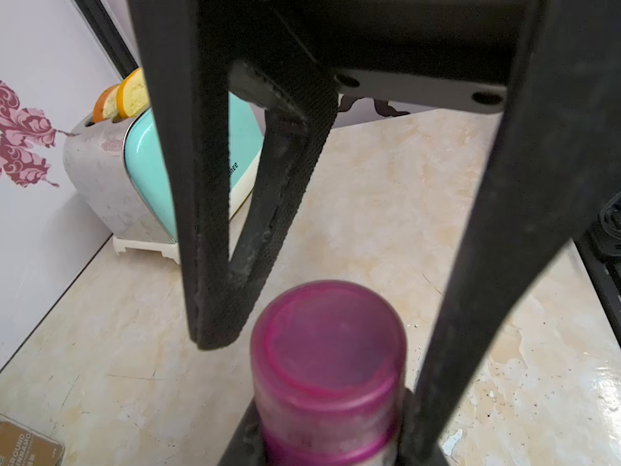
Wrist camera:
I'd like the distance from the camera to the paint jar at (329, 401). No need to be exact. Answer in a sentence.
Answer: The depth at the paint jar at (329, 401) is 6 cm.
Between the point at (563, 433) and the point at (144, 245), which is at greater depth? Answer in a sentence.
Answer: Comparing the point at (563, 433) with the point at (144, 245), the object at greater depth is the point at (144, 245).
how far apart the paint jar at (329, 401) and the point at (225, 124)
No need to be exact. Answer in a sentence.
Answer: distance from the paint jar at (329, 401) to the point at (225, 124) is roughly 5 cm
